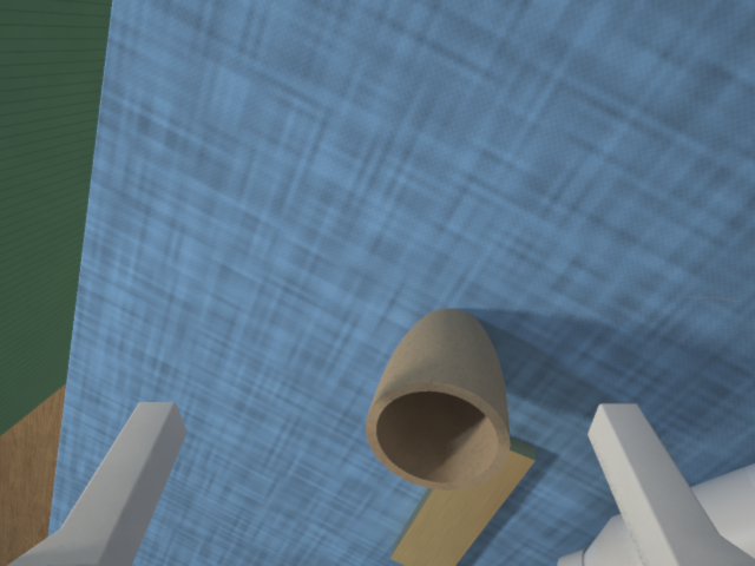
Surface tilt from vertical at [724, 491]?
12°
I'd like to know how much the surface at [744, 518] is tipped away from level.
71°
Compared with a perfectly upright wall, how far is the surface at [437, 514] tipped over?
90°
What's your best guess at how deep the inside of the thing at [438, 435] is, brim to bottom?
2.2 inches
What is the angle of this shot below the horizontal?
60°
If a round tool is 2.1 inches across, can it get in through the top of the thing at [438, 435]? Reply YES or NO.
NO
